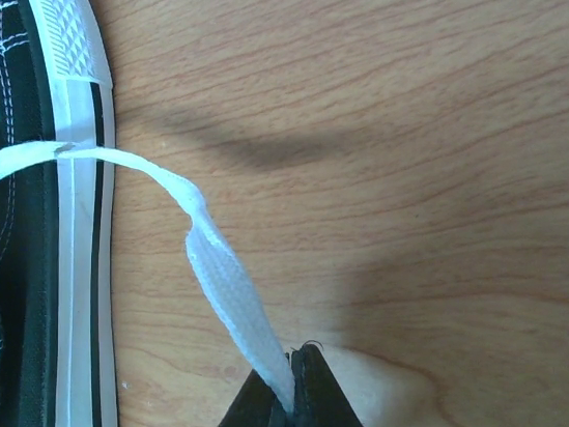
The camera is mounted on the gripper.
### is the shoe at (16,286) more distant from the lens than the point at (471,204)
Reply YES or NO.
YES

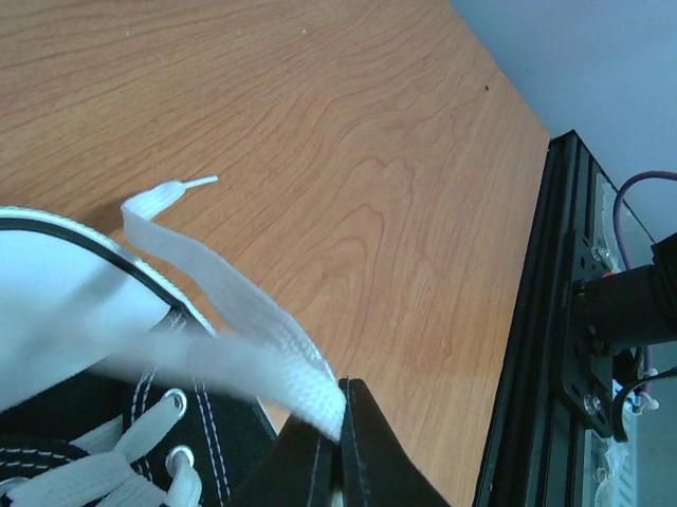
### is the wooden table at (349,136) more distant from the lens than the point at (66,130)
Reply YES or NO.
YES

